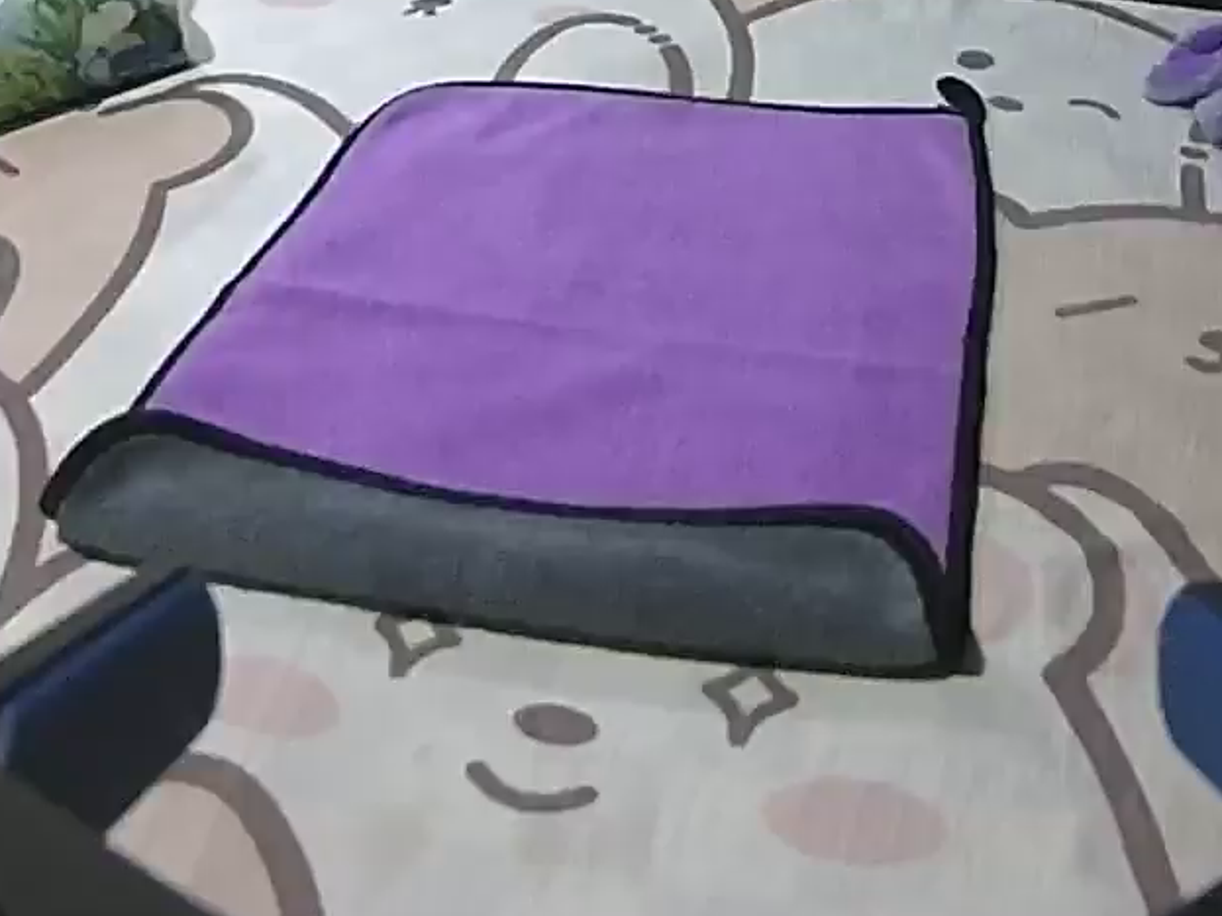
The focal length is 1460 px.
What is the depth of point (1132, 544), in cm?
45.9
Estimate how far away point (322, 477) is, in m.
0.470
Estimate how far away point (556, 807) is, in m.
0.380
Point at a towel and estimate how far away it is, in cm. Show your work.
Position in the image: (614, 301)
Endpoints: (182, 336), (985, 382)
Size in the image = √((985 − 182)² + (382 − 336)²) = 804 px
Real size ≈ 30.7 cm
Distance = focal length × real size ÷ size in the image = 1460 × 30.7 ÷ 804 = 55.7 cm
